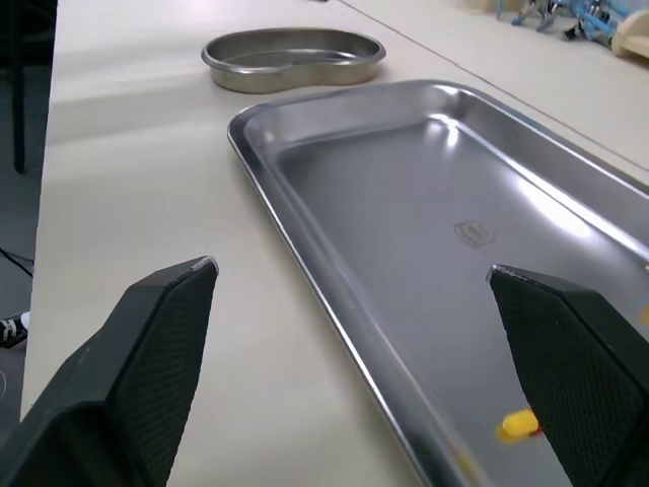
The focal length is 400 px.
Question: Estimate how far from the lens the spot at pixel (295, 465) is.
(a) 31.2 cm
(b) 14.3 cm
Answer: (b)

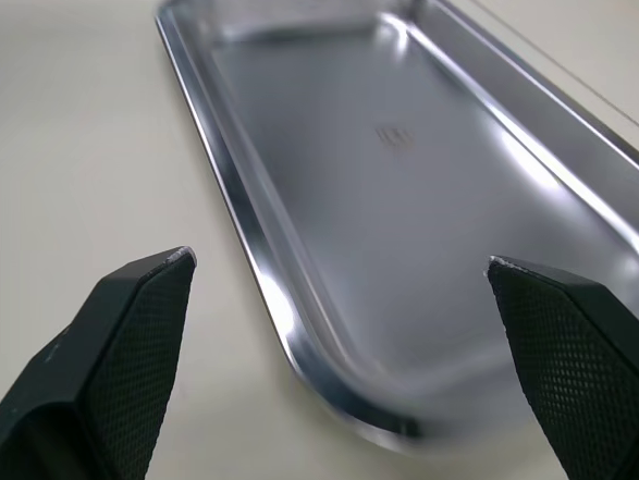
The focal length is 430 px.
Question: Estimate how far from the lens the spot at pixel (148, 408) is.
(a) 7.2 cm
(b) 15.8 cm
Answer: (a)

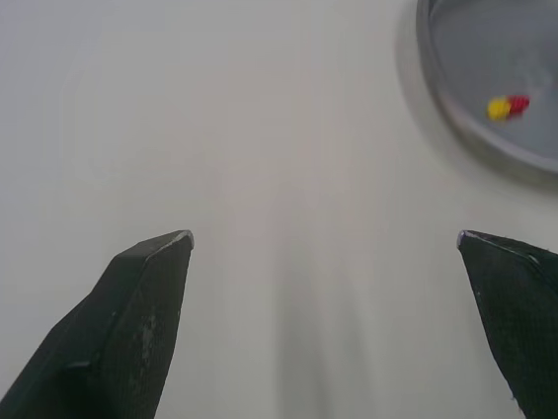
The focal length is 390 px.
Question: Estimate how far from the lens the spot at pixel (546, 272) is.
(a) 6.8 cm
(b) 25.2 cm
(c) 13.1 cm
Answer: (a)

